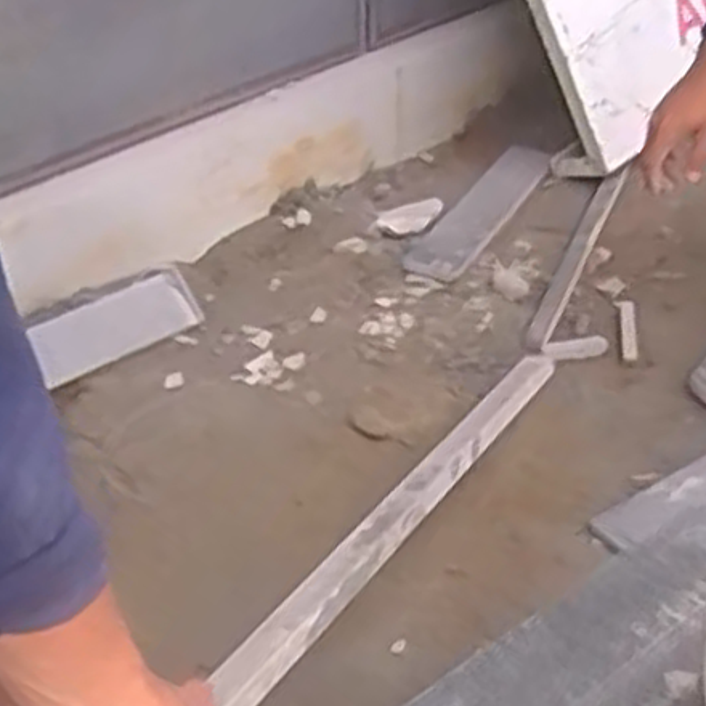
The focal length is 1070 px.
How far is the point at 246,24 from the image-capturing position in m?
2.033

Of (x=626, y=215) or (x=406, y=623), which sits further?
(x=626, y=215)

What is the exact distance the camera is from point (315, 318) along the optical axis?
165.9cm

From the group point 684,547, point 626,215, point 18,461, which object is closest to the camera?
point 18,461

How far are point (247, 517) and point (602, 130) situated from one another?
3.103 ft

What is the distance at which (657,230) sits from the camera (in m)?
1.838

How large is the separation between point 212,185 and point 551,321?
620 millimetres

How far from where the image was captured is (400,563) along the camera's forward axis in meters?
1.225

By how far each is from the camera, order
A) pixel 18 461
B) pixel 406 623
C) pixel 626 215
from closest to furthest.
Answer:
pixel 18 461
pixel 406 623
pixel 626 215

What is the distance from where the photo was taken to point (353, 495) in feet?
4.377

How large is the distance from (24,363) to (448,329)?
47.52 inches

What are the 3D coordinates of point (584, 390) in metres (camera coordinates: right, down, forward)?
(0.320, 0.056, 1.510)

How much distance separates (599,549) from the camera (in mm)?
1241

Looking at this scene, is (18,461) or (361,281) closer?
(18,461)

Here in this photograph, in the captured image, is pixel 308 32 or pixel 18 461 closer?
pixel 18 461

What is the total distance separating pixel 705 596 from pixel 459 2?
1230mm

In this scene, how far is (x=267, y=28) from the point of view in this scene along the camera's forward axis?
202.1 centimetres

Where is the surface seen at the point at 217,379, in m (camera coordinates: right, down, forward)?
(-0.195, 0.040, 1.519)

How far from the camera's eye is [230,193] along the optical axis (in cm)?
183.7

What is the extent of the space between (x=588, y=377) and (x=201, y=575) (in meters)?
0.629

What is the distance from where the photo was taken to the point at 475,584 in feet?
3.961

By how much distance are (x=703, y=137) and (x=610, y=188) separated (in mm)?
656

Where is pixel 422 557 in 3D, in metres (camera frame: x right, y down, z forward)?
(0.080, 0.239, 1.231)
